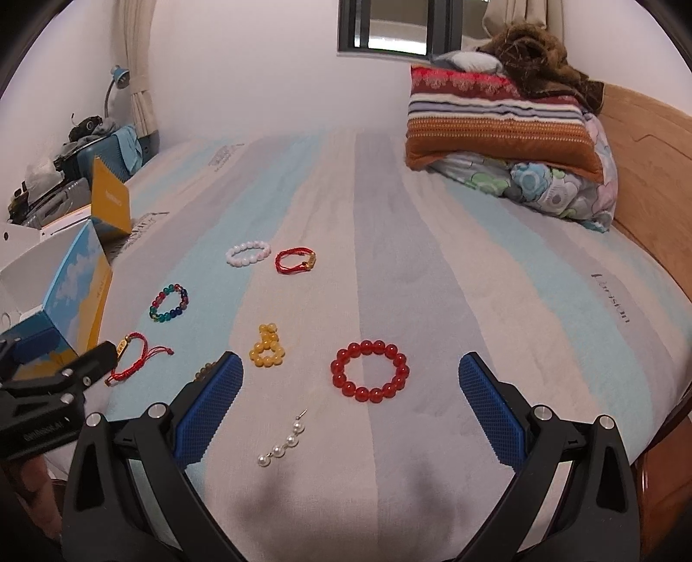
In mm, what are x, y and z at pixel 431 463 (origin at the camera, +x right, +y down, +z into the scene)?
(68, 157, 186)

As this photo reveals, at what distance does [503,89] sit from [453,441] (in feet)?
3.240

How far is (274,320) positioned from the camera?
0.303 m

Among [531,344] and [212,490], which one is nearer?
[212,490]

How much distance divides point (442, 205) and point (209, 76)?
1.220 metres

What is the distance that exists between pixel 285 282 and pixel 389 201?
36.7cm

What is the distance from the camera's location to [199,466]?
0.165m

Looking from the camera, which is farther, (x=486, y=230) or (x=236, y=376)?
(x=486, y=230)

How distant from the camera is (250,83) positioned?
907 mm

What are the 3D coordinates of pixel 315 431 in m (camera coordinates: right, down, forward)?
(-0.034, 0.133, 0.209)

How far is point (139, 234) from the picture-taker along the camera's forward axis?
1.544ft

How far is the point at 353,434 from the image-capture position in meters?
0.209

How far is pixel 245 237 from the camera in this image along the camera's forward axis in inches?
17.89

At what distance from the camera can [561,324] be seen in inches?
12.02

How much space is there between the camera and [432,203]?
62.3 centimetres

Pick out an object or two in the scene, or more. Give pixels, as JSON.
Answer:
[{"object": "pearl strand", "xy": [283, 441]}, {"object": "red bead bracelet", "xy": [370, 371]}]

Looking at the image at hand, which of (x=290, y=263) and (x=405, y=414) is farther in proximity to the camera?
(x=290, y=263)

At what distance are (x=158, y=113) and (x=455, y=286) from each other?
1.556 metres
